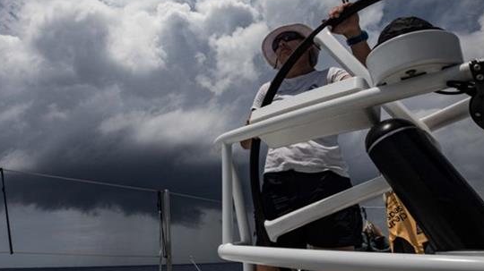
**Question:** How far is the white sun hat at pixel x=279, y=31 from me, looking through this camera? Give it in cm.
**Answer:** 238

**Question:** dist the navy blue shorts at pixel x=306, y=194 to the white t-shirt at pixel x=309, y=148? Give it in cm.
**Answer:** 23

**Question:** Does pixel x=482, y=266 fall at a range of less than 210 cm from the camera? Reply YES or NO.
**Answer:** YES.

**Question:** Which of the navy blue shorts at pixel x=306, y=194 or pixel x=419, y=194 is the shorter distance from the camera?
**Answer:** pixel x=419, y=194

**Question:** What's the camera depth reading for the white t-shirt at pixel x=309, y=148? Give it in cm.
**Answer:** 225

